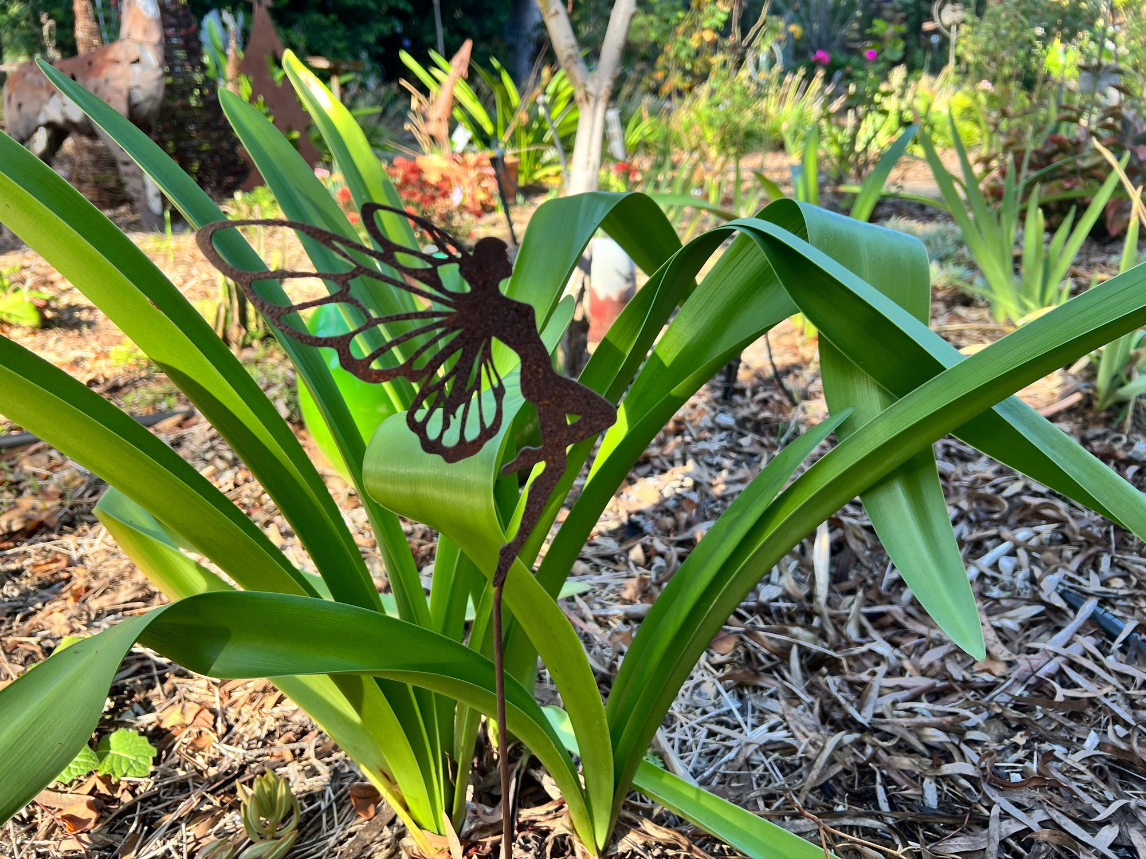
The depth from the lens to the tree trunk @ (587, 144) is 7.8 ft.
